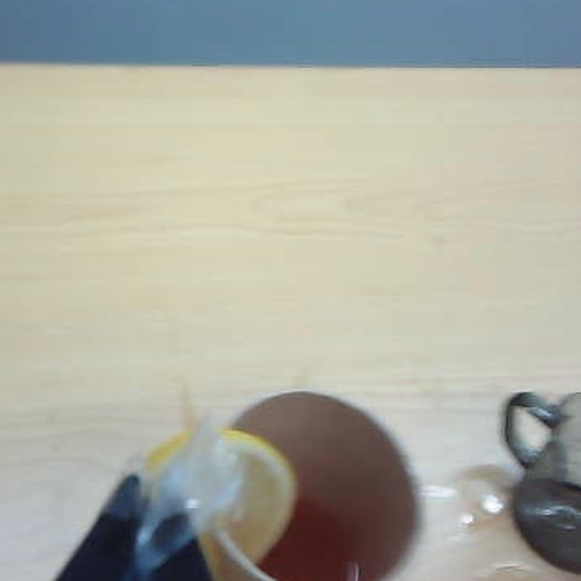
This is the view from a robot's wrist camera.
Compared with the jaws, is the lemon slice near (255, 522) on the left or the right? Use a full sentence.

The lemon slice near (255, 522) lies to the gripper's right.

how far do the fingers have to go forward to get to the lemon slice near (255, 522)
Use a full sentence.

Ignoring sideways offset, the lemon slice near (255, 522) is ahead of the fingertips along the tool axis by 10.0 cm.

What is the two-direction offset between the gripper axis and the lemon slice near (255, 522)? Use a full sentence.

The in-plane displacement from the gripper axis to the lemon slice near (255, 522) amounts to 2.0 cm to the right and 12.9 cm down.

